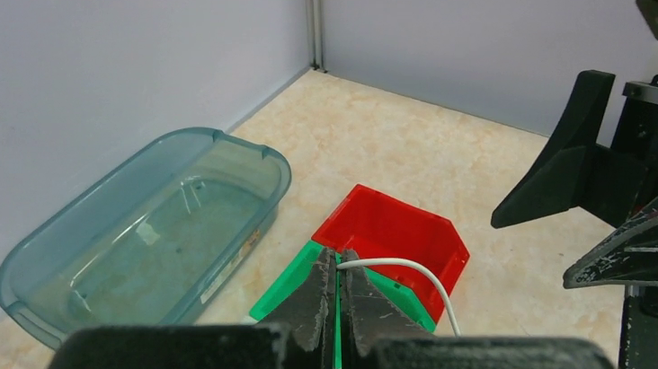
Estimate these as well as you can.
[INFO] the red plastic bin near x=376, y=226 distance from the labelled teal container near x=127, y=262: 36.6 cm
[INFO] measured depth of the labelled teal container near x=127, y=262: 56.0 cm
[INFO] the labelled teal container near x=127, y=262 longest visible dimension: 37.1 cm
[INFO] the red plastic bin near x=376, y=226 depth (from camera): 57.3 cm
